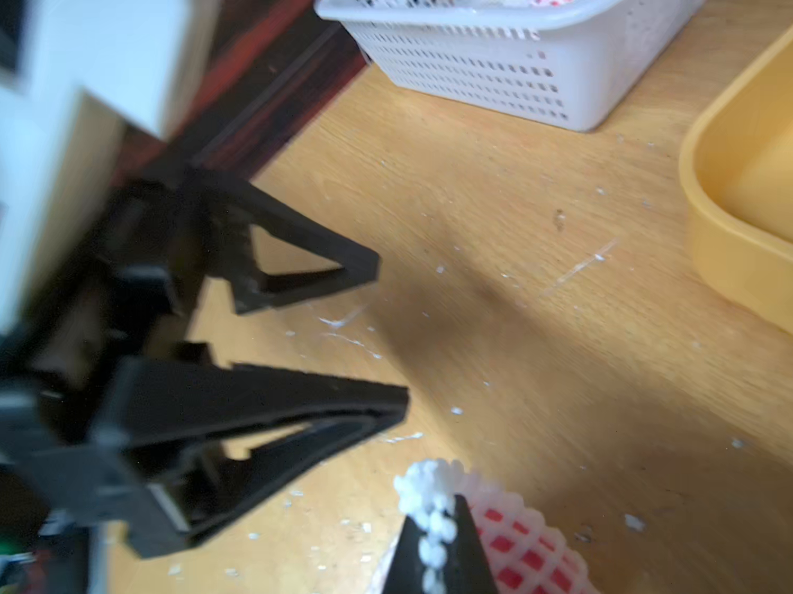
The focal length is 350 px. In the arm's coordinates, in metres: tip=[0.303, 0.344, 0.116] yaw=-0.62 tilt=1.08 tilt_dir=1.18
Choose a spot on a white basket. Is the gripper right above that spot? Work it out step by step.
White basket: at (550, 64)
Going straight down, the gripper lands at: (514, 537)
Gap right in the image ≈ 0.069 m
Gap up in the image ≈ 0.246 m
Image right, in the arm's axes = (cos(yaw), sin(yaw)) = (cos(-0.62), sin(-0.62)) = (0.814, -0.581)
Image up, in the arm's axes = (-sin(yaw), cos(yaw)) = (0.581, 0.814)
Move = gap right · image right + gap up · image up = 0.069 · (0.814, -0.581) + 0.246 · (0.581, 0.814) = (0.199, 0.160) m
New position = tip + move = (0.303, 0.344) + (0.199, 0.160) = (0.502, 0.504) m
Length of the move = √(0.199² + 0.160²) = 0.255 m
Lined up (within 0.02 m)? 0.255 ≥ 0.02, so no
